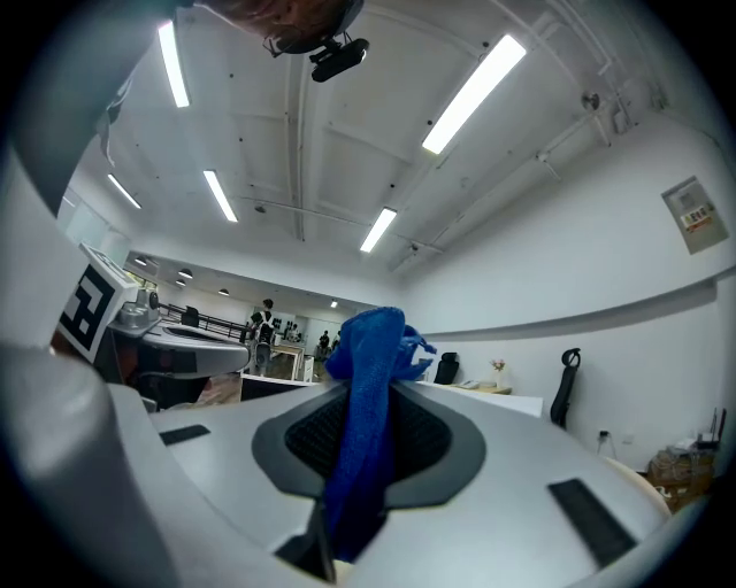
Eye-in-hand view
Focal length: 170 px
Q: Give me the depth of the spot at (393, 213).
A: Roughly 2.184 m.
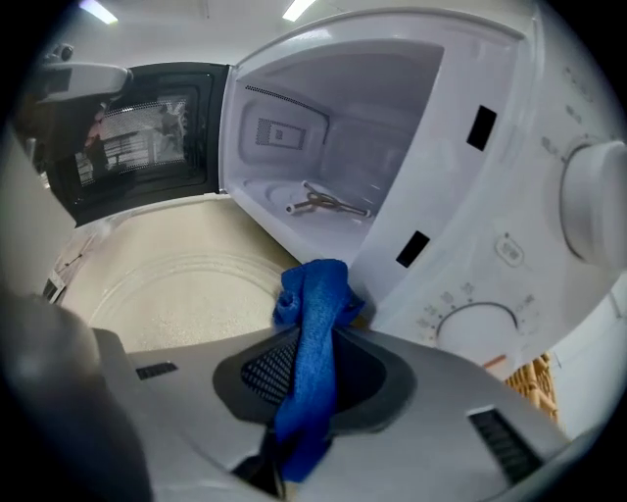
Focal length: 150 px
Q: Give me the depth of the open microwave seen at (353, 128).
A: Roughly 0.296 m.
